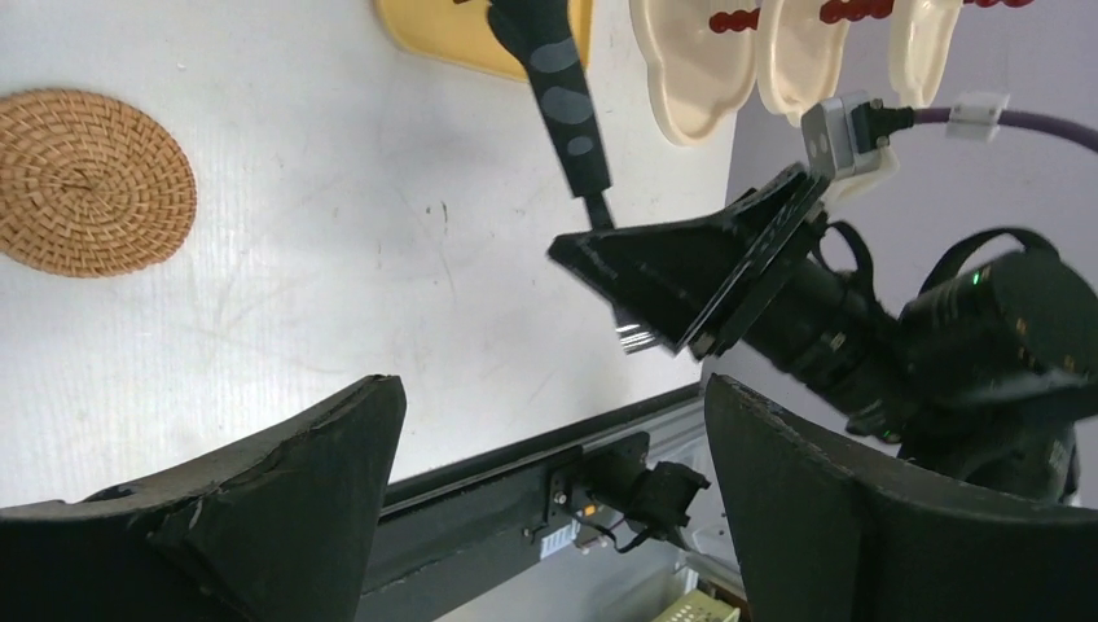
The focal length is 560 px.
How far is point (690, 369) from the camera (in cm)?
83.4
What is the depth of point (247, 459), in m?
0.088
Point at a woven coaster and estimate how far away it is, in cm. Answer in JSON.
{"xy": [97, 178], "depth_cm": 29.8}
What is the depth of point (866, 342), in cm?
28.1
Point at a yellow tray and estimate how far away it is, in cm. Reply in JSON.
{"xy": [440, 29], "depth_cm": 42.9}
